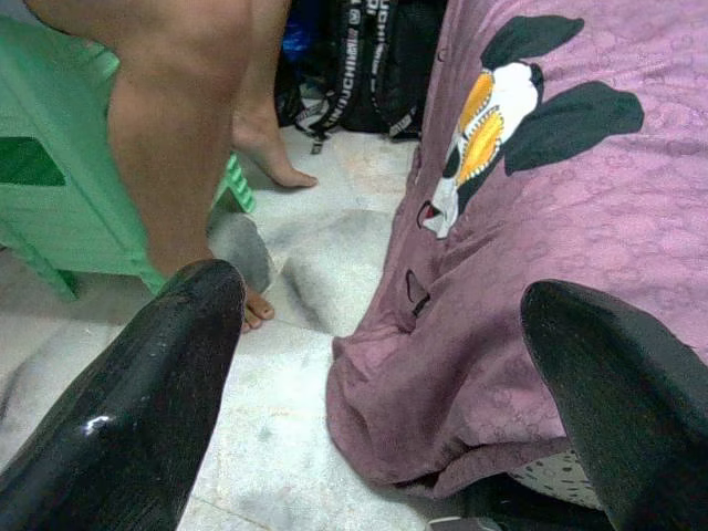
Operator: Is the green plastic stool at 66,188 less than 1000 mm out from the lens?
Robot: Yes.
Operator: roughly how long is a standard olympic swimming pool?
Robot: an olympic swimming pool is 50 meters long.
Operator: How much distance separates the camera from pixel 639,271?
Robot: It's 223 mm away.
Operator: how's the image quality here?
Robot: a bit grainy and soft
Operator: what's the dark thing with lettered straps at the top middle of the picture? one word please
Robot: backpack
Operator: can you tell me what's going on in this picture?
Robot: a gripper with two dark fingers is pointed at a pale floor, with someone's bare legs by some green plastic furniture on one side and a pinkish cloth with a cartoon design on the other.
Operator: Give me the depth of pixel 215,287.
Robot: Maybe 85 mm.
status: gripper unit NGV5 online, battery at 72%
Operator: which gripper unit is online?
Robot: unit NGV5
